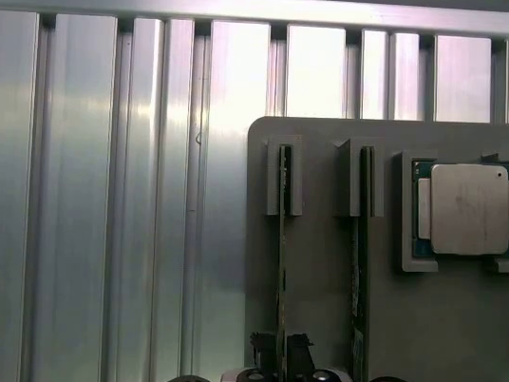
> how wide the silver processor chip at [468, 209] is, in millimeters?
It measures about 38 mm.
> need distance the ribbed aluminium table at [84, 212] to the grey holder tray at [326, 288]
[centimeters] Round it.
Straight line: 13 cm.
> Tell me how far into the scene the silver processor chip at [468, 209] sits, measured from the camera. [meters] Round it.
I'd say 0.17 m.
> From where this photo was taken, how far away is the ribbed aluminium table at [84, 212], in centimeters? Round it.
It's about 19 cm away.
